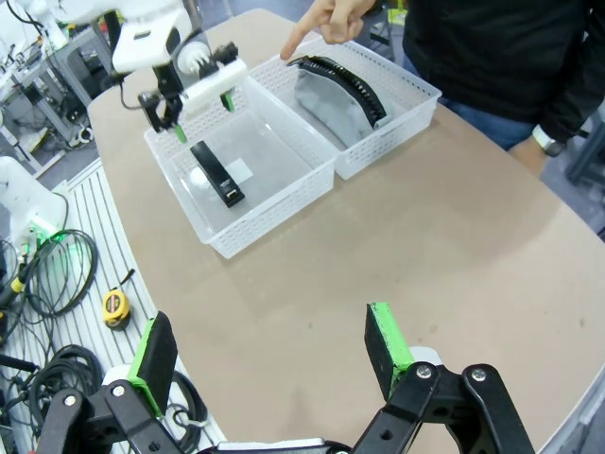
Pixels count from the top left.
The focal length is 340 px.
### i need the depth for the spot at (x=403, y=313)
Measure in cm.
41.6

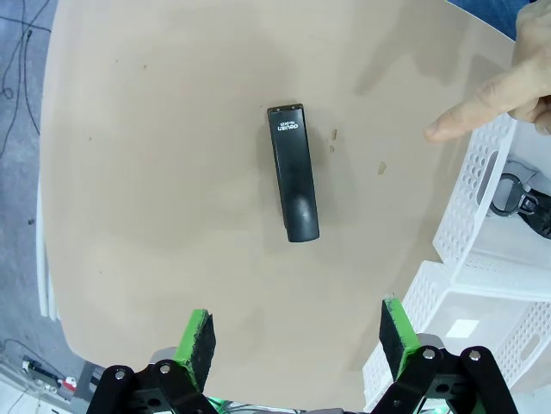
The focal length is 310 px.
### i need the depth for the spot at (x=265, y=318)
Measure in cm.
37.2

